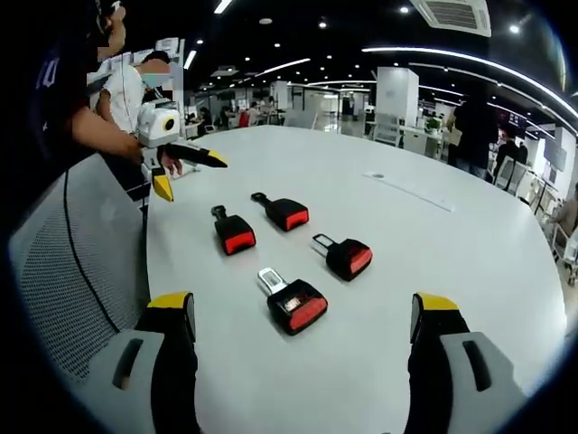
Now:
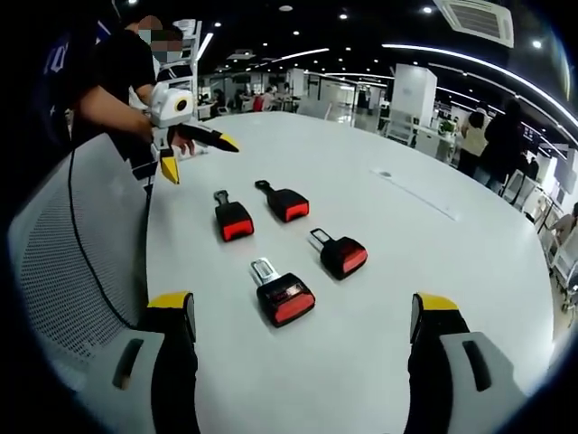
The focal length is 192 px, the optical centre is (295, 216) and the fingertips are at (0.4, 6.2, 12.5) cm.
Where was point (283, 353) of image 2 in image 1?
[295, 359]
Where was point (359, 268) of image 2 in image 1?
[366, 268]
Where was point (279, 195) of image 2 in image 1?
[277, 205]
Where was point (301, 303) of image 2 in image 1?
[313, 308]
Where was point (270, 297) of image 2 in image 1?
[282, 305]
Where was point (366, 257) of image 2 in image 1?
[371, 256]
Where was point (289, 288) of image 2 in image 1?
[300, 295]
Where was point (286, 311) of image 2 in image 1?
[300, 318]
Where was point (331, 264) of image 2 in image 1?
[338, 267]
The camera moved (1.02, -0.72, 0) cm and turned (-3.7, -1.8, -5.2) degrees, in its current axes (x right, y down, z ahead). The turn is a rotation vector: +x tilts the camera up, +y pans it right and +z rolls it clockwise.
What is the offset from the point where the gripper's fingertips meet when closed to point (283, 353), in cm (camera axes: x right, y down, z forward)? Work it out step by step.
Same point in image 1: (295, 359)
Lens distortion: too large to triangulate
Depth ~ 15.7 cm
Right of the camera ~ -1.3 cm
Down from the camera ~ 13.7 cm
From the fingertips = (right, down, depth) - fingertips = (-1.3, 13.7, 15.7) - (0.4, 6.2, 12.5) = (-1.7, 7.5, 3.2) cm
Would closing now pinch that exact spot? no
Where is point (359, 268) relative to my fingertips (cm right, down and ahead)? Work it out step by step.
Same point in image 1: (366, 268)
Lens distortion: small
Without the rotation = (366, 268) rotated by (3.7, 1.8, 5.2) degrees = (367, 262)
Disparity in x = 367 - 359 = 8 px, too small to triangulate
Depth ~ 25.7 cm
Right of the camera ~ 9.2 cm
Down from the camera ~ 7.5 cm
From the fingertips = (right, down, depth) - fingertips = (9.2, 7.5, 25.7) - (0.4, 6.2, 12.5) = (8.8, 1.3, 13.2) cm
Would closing now pinch that exact spot? no
